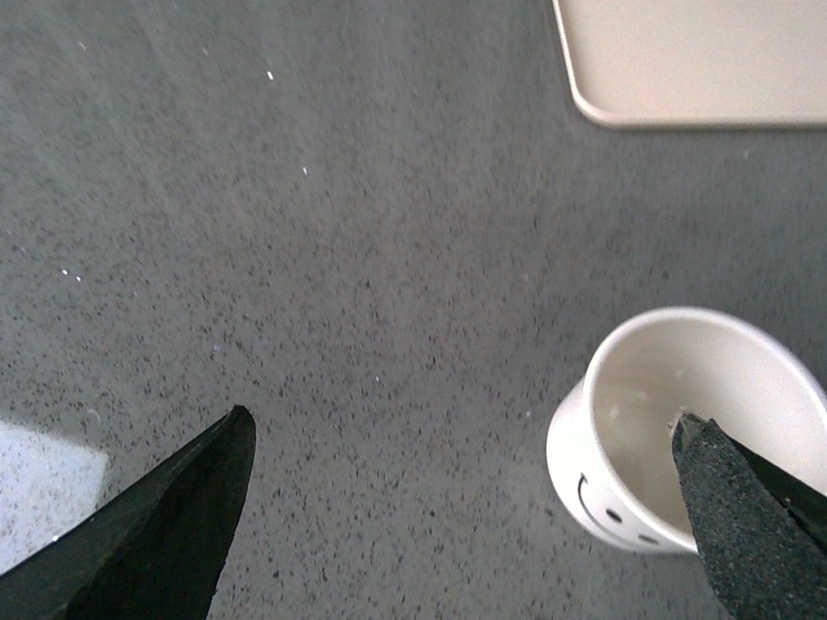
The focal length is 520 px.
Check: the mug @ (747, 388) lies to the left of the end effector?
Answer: No
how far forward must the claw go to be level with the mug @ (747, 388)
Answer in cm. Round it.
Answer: 9 cm
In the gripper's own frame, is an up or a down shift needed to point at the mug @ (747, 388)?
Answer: Down
